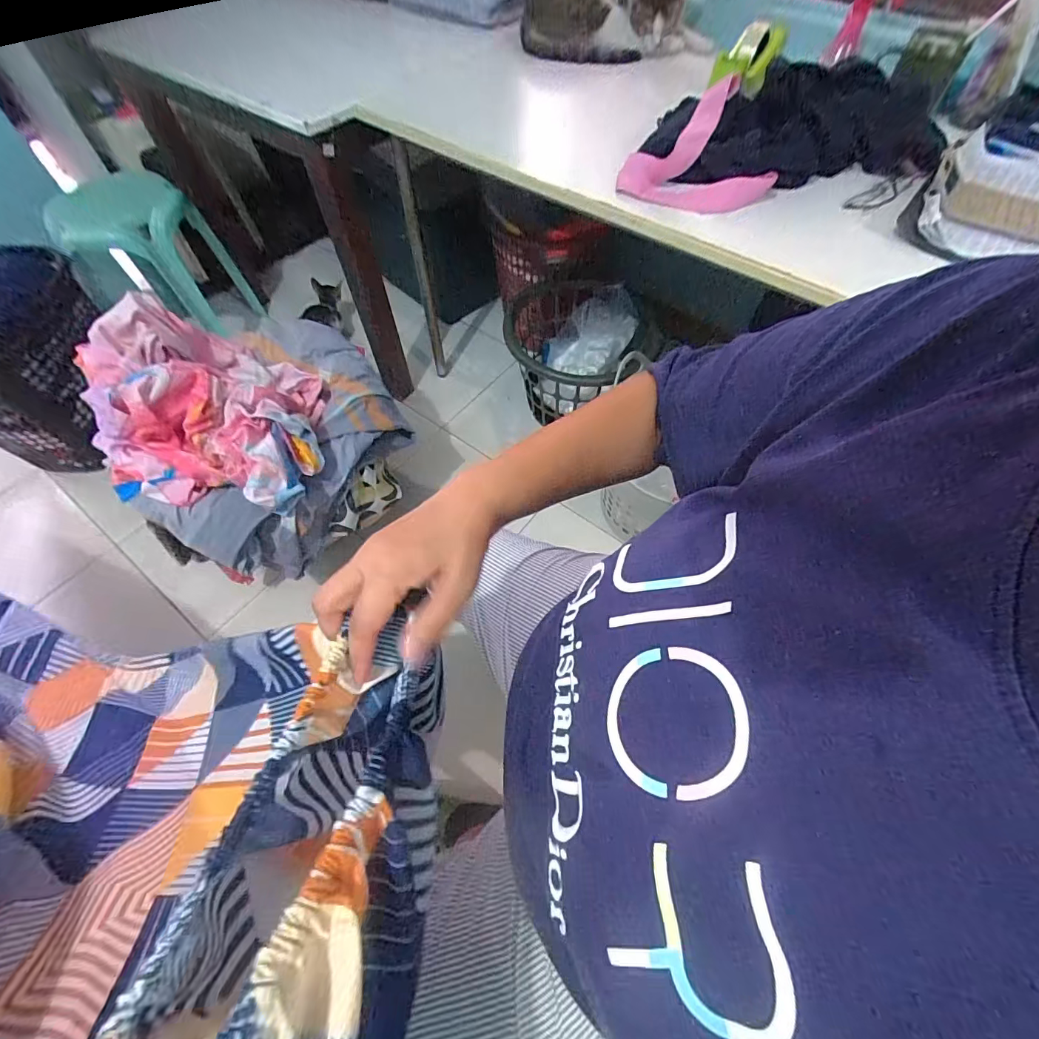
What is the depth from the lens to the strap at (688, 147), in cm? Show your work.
Opposite edges: (615, 187), (739, 80)
True span parallel to the image plane ≈ 24.3 cm
Span in the image = sqrt((739 - 615)^2 + (187 - 80)^2) = 164 px
Focal length ≈ 460 px
Distance = focal length * true span / span in the image = 460 * 24.3 / 164 = 68.2 cm
